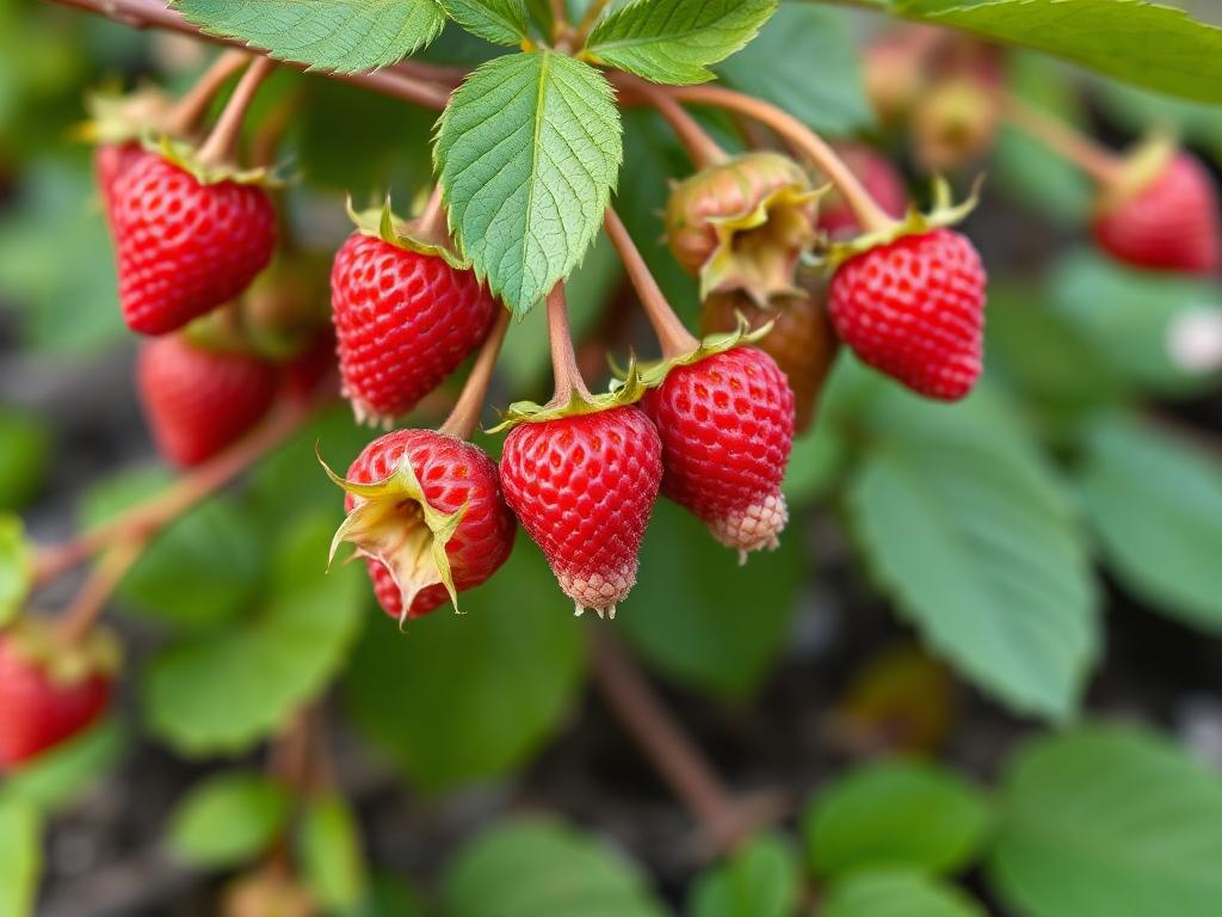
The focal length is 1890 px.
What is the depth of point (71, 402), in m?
0.464
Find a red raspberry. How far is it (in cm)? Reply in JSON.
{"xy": [587, 497], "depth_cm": 19.8}
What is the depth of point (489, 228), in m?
0.201
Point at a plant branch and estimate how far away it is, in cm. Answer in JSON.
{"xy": [665, 744], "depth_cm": 35.1}
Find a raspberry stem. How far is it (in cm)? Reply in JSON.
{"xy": [801, 142], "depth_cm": 22.3}
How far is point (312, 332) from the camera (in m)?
0.284
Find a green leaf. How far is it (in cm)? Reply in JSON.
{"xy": [979, 548], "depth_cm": 32.2}
